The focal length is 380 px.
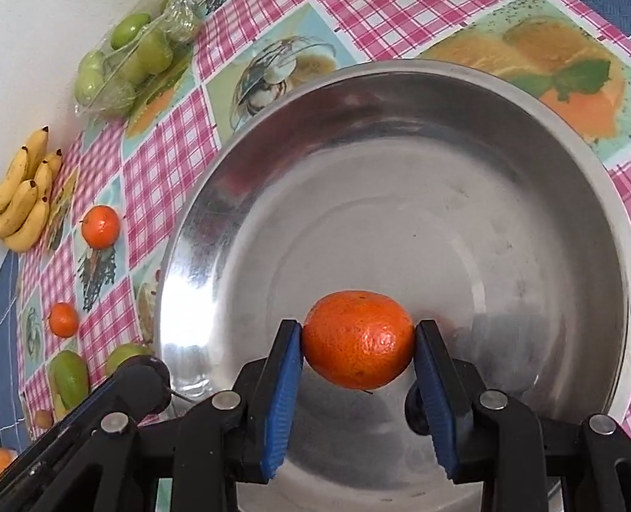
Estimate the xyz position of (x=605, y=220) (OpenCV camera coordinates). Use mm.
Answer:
(98, -11, 98)

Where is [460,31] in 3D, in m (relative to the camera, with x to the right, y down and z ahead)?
(0.083, -0.133, 0.179)

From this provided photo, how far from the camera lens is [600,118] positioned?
0.13 metres

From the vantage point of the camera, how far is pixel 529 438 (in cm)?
6.0

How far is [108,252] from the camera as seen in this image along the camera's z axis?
325 millimetres

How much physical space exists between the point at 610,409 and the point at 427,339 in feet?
0.22

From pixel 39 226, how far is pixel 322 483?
55.0 centimetres

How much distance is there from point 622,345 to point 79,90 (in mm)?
504

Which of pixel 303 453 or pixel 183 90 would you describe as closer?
pixel 303 453

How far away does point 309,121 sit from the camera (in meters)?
0.19

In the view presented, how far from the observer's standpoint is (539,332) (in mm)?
129

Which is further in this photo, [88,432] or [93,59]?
[93,59]

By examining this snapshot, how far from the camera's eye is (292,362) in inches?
4.18

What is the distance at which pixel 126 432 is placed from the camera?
0.07m

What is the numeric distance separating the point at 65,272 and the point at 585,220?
48.6 cm

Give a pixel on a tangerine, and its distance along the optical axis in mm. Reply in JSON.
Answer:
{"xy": [359, 346], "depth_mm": 110}

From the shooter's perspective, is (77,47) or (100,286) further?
(77,47)

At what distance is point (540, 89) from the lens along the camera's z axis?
0.15 m
